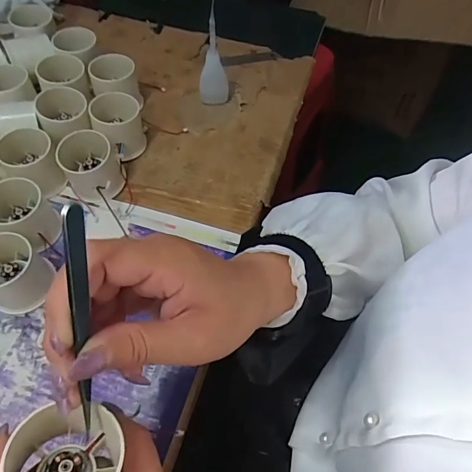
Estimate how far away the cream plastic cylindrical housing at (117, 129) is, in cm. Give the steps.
Edge pixels: (122, 92), (122, 161)
True size: about 7.4 cm
Size in pixels = 161 - 92 = 69 px
Focal length: about 400 px
Depth = focal length * true size / size in pixels = 400 * 7.4 / 69 = 42.9 cm
